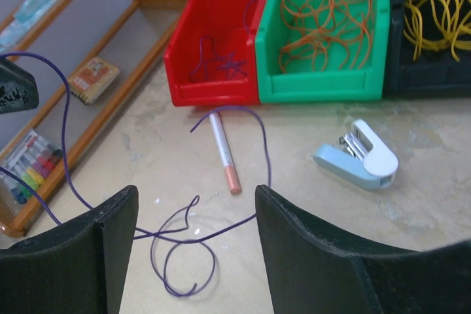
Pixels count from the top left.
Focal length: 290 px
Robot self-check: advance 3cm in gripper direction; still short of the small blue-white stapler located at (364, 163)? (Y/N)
Y.
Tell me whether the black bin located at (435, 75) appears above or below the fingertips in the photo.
Above.
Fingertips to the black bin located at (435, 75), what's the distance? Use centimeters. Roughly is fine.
About 25cm.
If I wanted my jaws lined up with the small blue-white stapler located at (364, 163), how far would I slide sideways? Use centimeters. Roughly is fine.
15cm right.
